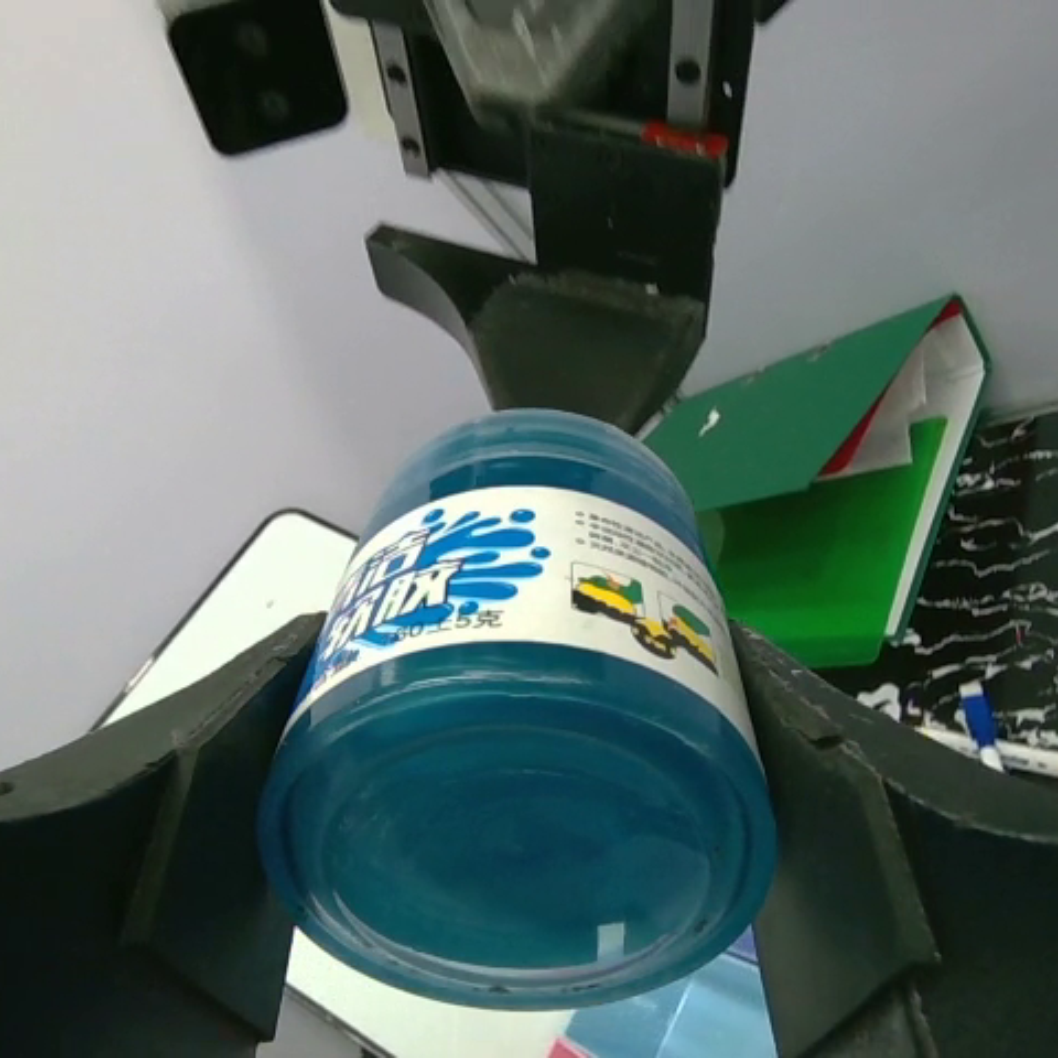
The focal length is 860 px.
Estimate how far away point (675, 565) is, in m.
0.12
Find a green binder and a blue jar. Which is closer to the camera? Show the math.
Green binder: pixel (816, 461), depth ≈ 57.4 cm
Blue jar: pixel (519, 805), depth ≈ 9.6 cm
Depths: 9.6 < 57.4
Closer to the camera: blue jar
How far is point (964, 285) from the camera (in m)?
0.69
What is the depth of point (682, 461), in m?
0.75
